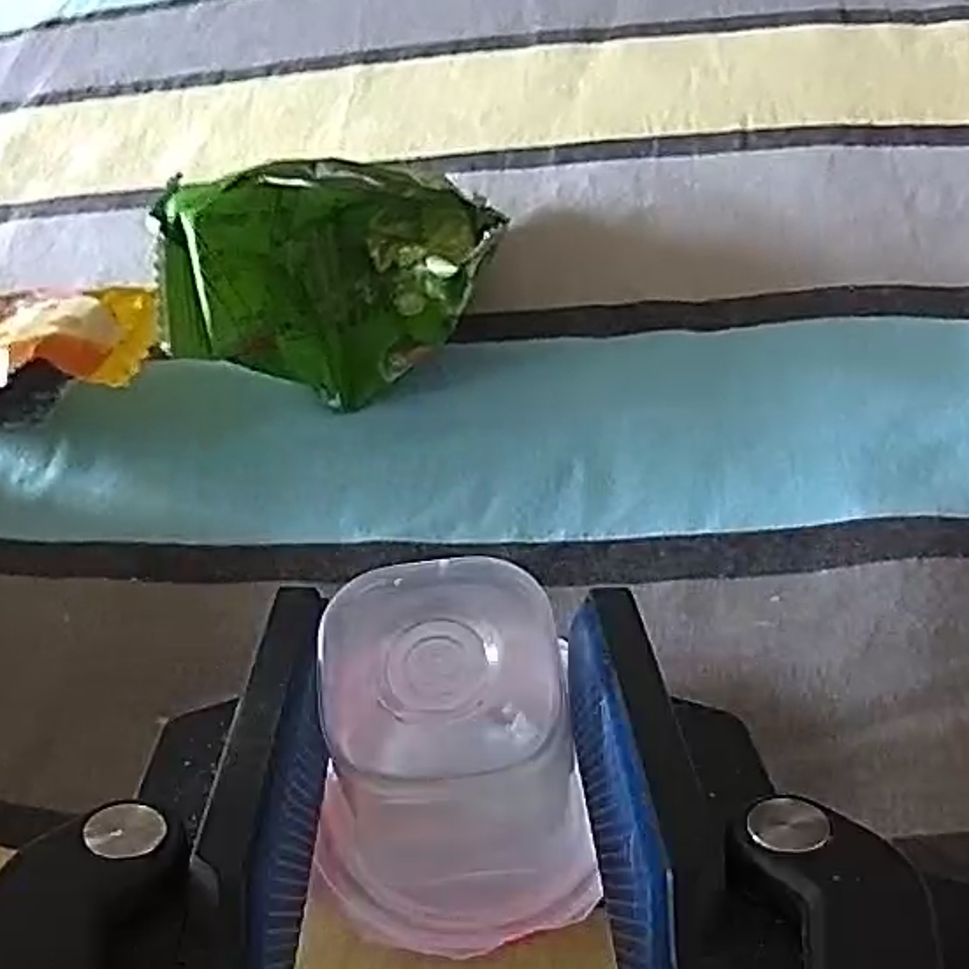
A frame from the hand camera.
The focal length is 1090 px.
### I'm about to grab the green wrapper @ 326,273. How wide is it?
It measures about 5.5 cm.

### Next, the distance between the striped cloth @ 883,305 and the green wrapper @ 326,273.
Around 10.0 cm.

